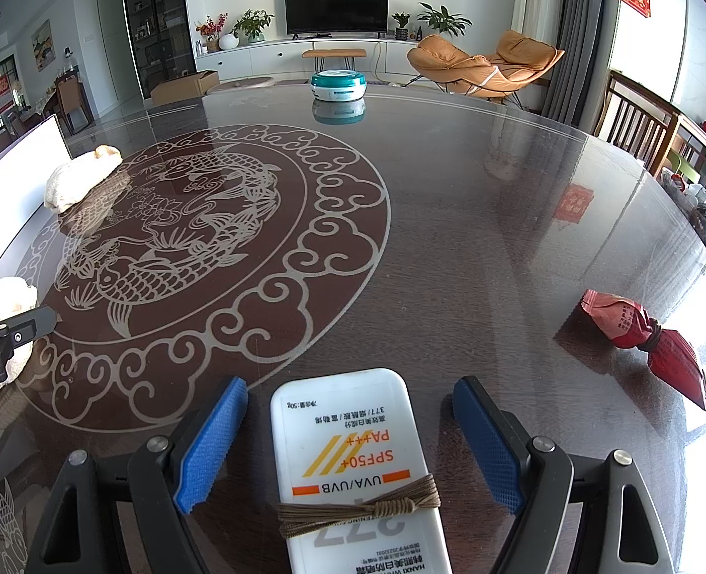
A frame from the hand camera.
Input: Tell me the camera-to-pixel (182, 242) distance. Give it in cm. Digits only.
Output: 18.9
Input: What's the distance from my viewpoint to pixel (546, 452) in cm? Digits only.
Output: 6.3
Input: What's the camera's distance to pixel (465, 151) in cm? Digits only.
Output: 27.7
